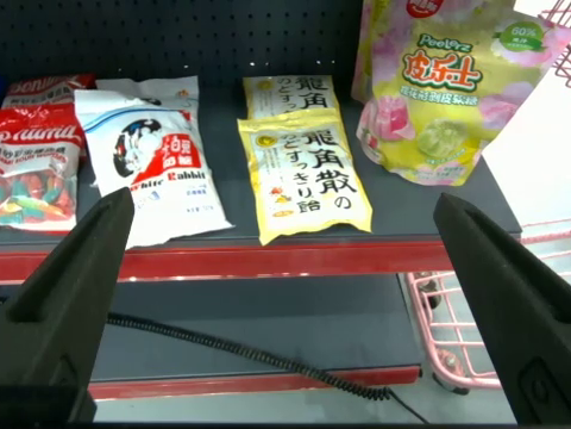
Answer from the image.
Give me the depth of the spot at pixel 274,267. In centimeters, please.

41 centimeters.

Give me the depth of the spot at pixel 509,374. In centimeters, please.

10 centimeters.

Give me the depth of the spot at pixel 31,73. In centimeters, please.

52 centimeters.

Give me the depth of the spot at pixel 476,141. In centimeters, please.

42 centimeters.

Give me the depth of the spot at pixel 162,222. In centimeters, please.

37 centimeters.

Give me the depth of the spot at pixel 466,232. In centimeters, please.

12 centimeters.

